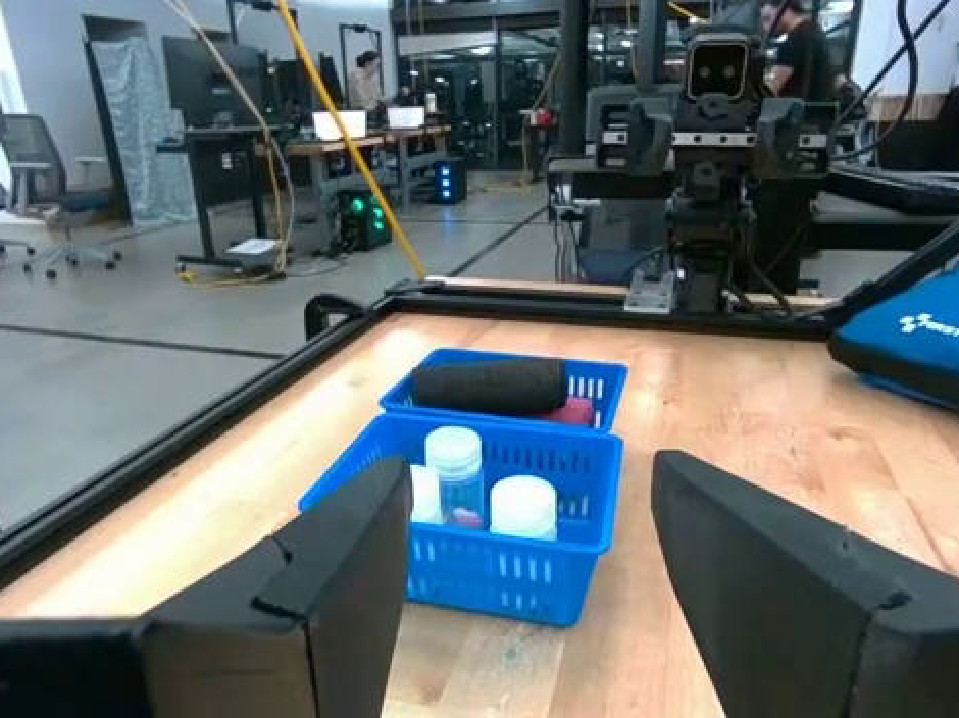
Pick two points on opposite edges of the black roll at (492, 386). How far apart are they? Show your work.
Physical size ≈ 10.5 cm
Edge pixels: (413, 386), (566, 386)
Size in the image = 566 - 413 = 153 px
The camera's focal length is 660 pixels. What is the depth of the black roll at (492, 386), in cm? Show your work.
Distance from the camera = focal length * physical size / size in the image = 660 * 10.5 / 153 = 45.3 cm
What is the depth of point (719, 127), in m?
0.529
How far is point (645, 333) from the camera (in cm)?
72.6
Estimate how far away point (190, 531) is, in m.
0.410
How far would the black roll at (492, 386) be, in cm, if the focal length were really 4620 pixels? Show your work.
Distance from the camera = focal length * physical size / size in the image = 4620 * 10.5 / 153 = 317.1 cm
